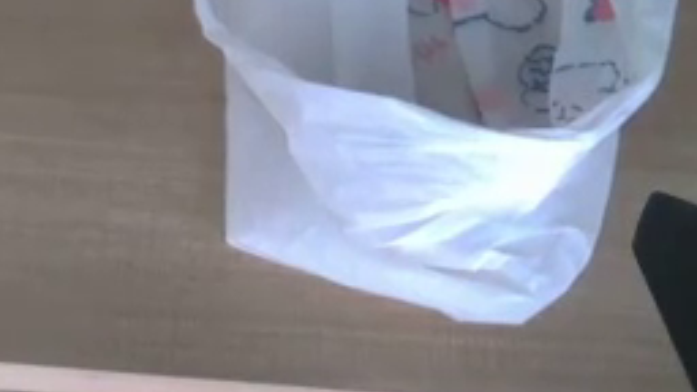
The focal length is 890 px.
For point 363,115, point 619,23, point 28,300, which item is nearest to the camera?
point 363,115

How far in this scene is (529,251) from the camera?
0.361m

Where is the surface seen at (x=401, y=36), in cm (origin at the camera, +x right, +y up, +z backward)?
(2.5, 8.2, -49.8)

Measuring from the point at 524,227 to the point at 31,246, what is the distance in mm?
214

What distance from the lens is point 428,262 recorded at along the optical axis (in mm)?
365

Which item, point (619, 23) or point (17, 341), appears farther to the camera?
point (619, 23)

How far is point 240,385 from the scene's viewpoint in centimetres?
37.7

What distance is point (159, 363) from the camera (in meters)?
0.376

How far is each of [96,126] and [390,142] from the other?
17.6 cm

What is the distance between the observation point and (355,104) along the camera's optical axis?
349 mm

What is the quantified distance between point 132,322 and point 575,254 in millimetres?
183

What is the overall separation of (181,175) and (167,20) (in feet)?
0.365

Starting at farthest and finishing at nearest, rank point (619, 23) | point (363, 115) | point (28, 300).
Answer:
point (619, 23) > point (28, 300) > point (363, 115)

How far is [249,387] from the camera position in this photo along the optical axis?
0.379 metres

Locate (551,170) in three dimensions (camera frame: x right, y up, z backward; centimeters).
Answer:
(7.3, 0.8, -35.5)

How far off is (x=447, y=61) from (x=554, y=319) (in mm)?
156

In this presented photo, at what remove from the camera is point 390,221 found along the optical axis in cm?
36.3

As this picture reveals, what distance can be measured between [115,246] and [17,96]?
11.0 cm

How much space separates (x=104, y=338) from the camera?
379 mm

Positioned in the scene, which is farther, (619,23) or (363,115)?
(619,23)

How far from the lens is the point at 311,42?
18.69 inches

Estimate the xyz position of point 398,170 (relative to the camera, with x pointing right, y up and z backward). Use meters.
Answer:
(0.017, 0.009, -0.353)
